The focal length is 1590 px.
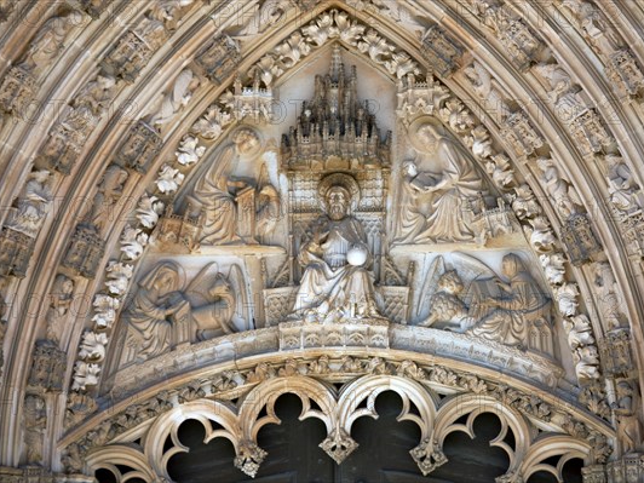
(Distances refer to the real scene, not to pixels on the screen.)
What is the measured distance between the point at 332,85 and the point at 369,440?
265 cm

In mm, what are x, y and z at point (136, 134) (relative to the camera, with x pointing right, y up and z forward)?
(-1343, 770, 11509)

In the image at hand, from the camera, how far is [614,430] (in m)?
11.0

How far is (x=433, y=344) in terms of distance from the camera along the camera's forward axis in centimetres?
1157

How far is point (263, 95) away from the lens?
1182 cm

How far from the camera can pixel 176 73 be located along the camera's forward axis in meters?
11.6

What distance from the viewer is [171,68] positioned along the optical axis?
11.5 m

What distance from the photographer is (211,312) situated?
1176 cm

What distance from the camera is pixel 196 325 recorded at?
1177cm

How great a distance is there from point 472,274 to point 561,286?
2.37 ft

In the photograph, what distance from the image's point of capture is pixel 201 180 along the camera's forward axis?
39.0 ft

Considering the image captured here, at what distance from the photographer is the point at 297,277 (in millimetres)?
11853

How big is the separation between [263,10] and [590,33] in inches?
96.4

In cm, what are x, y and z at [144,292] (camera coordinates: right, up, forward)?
(-131, -38, 1180)

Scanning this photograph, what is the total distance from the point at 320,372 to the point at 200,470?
1143 millimetres

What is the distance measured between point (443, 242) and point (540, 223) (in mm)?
742

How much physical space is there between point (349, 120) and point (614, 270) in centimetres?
225

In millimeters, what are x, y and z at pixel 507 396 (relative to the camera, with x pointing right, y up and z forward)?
(1330, -1109, 11382)
